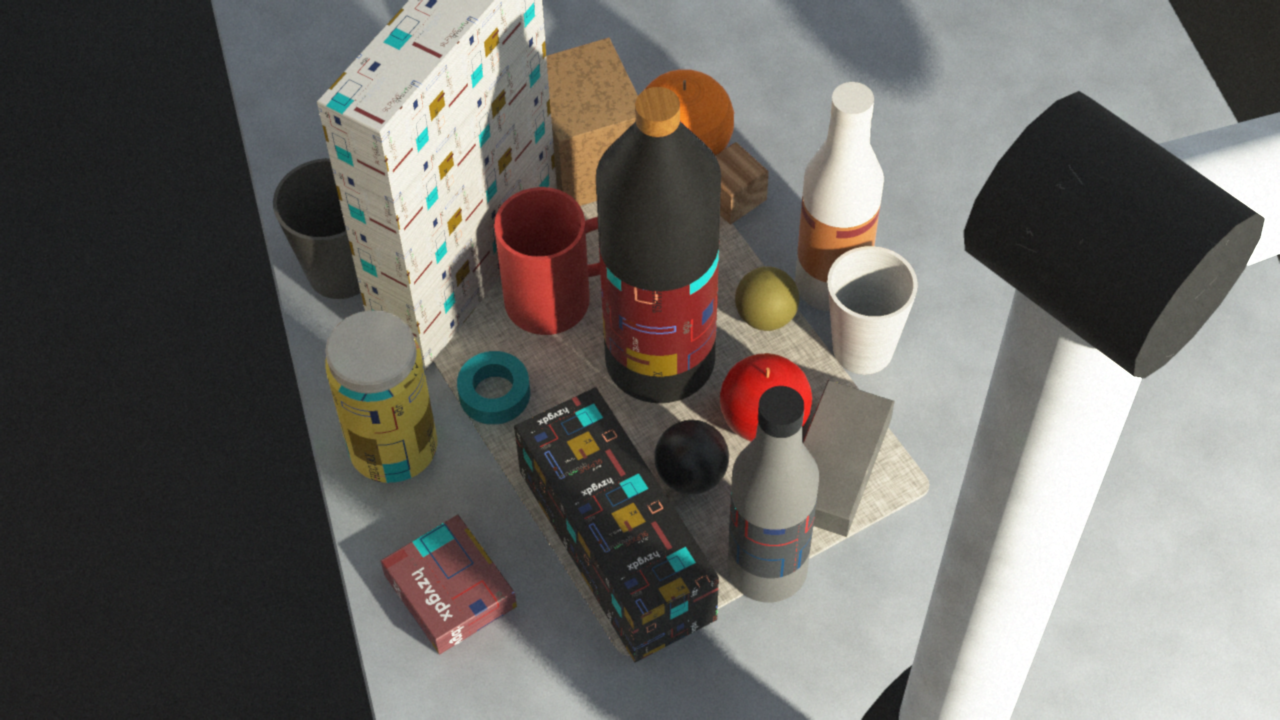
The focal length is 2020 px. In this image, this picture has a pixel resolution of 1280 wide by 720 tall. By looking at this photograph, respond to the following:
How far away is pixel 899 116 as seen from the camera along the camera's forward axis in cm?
173.9

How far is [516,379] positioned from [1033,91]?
1.750 feet

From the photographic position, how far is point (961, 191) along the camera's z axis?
1695mm

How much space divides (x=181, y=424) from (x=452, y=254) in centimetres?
85.7

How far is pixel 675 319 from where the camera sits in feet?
4.877

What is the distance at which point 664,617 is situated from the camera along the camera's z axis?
142.8 cm

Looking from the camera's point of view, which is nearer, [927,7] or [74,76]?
[927,7]

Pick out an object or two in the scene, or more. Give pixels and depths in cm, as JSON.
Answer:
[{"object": "bottle", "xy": [838, 194], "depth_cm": 150.8}]

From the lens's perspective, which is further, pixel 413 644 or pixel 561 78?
pixel 561 78

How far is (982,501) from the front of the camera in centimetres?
94.9

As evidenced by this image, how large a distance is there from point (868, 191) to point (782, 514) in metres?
0.279

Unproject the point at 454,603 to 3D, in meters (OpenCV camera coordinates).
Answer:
(-0.135, 0.177, 1.467)

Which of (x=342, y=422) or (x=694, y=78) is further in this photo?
(x=694, y=78)

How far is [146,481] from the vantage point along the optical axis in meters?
2.259

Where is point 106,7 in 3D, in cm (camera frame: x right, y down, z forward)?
(-69.8, -46.1, 264.3)

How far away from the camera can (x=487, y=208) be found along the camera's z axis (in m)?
1.564

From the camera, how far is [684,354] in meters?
1.531

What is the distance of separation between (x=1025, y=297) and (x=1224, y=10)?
193.0 centimetres
